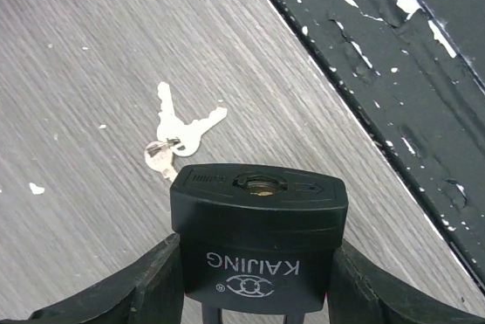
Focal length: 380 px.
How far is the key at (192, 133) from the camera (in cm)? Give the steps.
Actual size ~ 3.6 cm
Opposite edges: (175, 154), (213, 110)
Apparent size = sqrt((213 - 175)**2 + (154 - 110)**2) = 58 px
Depth = focal length * actual size / apparent size = 380 * 3.6 / 58 = 23.6 cm
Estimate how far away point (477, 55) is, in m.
0.21
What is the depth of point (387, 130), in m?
0.22
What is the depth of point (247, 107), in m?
0.23
